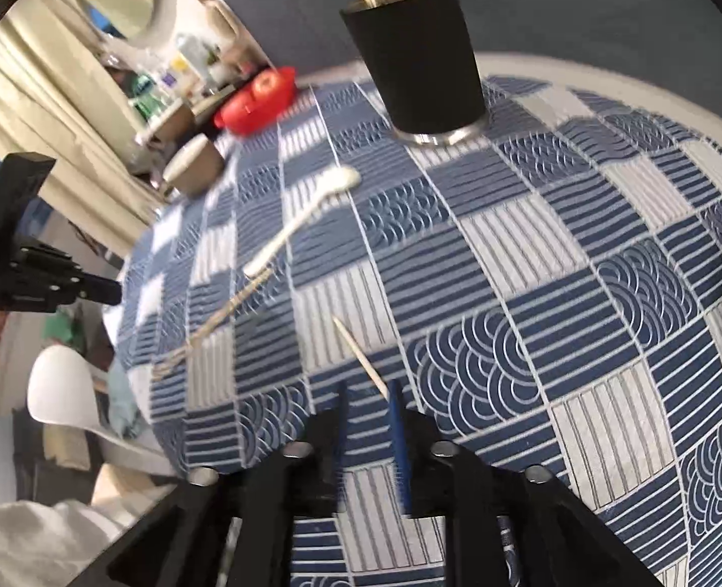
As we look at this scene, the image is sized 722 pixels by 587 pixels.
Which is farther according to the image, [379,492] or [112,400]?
[112,400]

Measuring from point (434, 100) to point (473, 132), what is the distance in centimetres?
5.5

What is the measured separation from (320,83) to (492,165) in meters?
0.439

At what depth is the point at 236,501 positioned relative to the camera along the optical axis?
6.3 centimetres

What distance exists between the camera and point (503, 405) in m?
0.159

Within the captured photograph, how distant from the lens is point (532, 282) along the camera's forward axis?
18.5 centimetres

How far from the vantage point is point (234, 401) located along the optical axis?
236 mm

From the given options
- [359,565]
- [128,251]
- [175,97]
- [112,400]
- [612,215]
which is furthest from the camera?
[128,251]

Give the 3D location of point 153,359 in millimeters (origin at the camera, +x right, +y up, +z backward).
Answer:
(-254, -76, -312)

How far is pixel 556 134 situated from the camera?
0.232 m

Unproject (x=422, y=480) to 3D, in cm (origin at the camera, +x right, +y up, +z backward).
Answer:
(1.6, -4.9, -6.9)

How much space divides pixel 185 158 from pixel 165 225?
5.18 inches

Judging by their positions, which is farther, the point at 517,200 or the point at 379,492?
the point at 517,200

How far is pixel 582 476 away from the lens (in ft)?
0.388

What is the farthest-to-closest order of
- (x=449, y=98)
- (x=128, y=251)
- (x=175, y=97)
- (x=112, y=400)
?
(x=128, y=251)
(x=112, y=400)
(x=175, y=97)
(x=449, y=98)

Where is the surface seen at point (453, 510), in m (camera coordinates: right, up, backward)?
(0.021, -0.048, -0.054)

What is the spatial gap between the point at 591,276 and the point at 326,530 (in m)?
0.245

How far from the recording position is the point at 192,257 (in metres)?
0.367

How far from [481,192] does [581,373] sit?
16.0 cm

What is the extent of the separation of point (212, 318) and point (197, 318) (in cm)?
2.7

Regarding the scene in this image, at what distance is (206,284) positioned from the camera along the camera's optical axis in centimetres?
32.5

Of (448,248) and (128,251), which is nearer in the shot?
(448,248)

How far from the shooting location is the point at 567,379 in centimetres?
14.9
